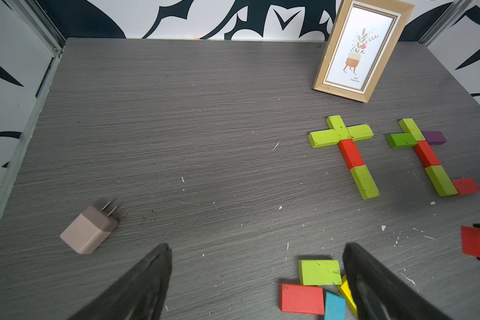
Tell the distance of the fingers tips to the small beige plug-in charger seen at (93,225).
26.8 cm

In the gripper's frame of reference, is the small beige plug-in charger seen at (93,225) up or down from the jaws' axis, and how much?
10.4 cm down

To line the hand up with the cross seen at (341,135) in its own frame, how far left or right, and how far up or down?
18.7 cm right, then 5.3 cm down

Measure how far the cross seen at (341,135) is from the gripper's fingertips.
35.5 cm

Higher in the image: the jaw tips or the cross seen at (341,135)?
the cross seen at (341,135)

